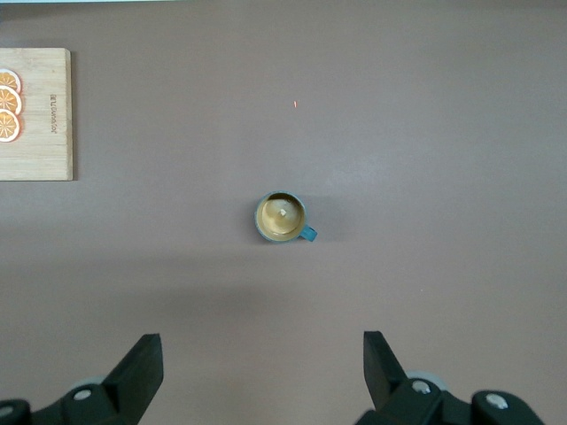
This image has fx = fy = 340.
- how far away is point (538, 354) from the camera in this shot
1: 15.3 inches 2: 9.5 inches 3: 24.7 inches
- 3
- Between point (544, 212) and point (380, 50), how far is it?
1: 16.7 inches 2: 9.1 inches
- 1
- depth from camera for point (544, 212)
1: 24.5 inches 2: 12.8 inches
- 1
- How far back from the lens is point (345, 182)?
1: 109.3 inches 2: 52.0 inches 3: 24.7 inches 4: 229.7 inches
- 3
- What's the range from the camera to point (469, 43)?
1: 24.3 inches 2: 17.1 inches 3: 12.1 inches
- 1
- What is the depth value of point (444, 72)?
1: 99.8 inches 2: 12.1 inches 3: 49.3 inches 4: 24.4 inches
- 4
